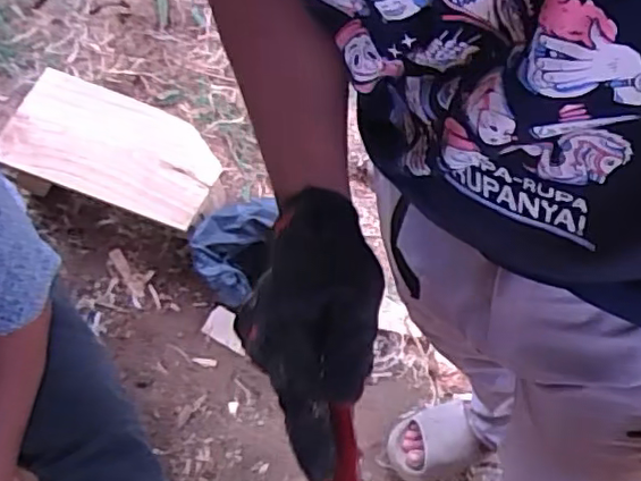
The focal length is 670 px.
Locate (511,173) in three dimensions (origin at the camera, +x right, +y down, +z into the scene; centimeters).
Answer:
(10.1, -3.6, 33.9)

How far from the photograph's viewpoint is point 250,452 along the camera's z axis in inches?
46.55

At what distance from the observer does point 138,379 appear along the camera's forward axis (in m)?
1.202

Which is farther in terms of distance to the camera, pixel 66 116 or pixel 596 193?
pixel 66 116

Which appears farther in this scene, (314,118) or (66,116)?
(66,116)

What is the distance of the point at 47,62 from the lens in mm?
1382

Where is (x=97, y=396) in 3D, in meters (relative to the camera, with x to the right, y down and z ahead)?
(-0.288, 0.205, 0.960)

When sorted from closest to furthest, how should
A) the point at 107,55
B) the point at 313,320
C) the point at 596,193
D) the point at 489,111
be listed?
the point at 489,111
the point at 596,193
the point at 313,320
the point at 107,55

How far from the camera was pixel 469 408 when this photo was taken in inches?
46.71

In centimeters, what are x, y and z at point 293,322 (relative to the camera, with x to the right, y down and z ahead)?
(-1.3, 4.6, 39.2)

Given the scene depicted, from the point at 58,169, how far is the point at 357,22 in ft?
3.246

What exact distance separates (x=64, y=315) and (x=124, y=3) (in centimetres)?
76.0

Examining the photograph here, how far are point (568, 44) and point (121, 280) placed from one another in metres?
1.167

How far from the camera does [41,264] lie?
90.9 cm

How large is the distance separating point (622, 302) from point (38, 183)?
1.136 metres

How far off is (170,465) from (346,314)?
2.810 ft

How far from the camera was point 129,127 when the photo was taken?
124.0 cm

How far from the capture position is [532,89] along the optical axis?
0.768 feet

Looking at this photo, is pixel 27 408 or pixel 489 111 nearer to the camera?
pixel 489 111

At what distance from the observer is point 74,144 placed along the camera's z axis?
1213 mm

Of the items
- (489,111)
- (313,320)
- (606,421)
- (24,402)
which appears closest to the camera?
(489,111)

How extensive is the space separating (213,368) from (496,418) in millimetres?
502

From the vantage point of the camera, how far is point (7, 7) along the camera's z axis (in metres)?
1.403
